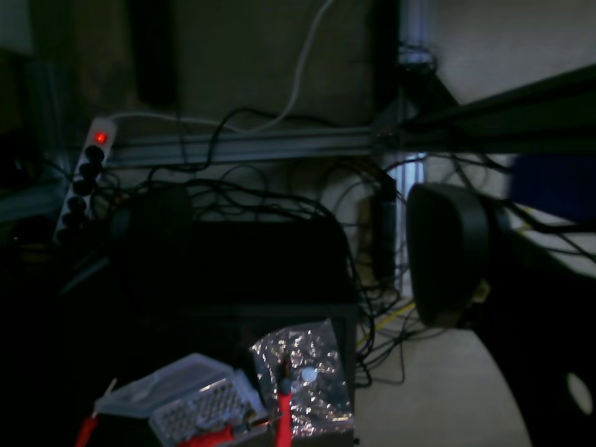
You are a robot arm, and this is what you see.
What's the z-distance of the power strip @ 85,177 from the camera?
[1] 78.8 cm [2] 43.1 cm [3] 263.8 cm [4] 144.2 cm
1
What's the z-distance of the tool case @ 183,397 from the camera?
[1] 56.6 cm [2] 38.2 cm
2
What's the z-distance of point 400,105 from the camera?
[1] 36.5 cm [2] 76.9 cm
2
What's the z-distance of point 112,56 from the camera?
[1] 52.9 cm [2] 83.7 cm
2
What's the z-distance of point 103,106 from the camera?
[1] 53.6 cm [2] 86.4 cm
2
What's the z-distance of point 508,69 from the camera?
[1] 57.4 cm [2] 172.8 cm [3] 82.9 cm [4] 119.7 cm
3
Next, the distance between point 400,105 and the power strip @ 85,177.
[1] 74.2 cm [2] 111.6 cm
1
